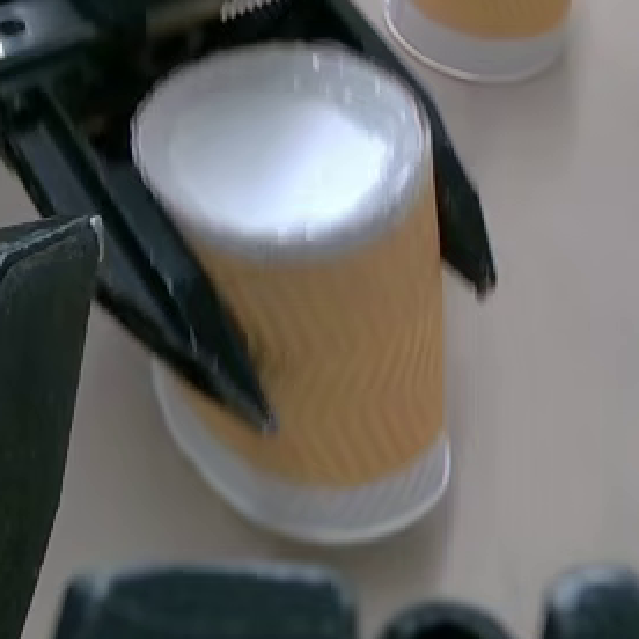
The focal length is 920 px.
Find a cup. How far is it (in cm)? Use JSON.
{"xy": [297, 285], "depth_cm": 16.5}
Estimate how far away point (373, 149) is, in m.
0.174
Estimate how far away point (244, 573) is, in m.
0.050
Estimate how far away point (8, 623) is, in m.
0.070
